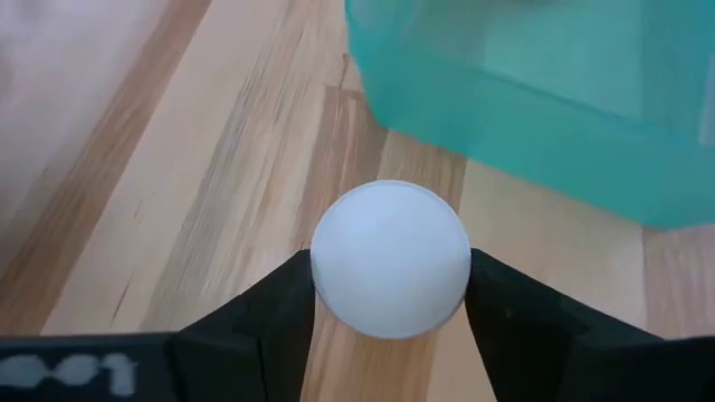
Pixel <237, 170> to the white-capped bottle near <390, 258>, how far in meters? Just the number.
0.13

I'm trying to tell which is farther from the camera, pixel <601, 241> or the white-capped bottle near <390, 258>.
pixel <601, 241>

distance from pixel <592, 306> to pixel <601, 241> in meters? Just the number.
0.03

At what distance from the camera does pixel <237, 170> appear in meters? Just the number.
0.19

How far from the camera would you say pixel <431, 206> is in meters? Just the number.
0.10

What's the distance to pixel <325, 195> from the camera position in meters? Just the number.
0.19

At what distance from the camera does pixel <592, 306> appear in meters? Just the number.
0.17

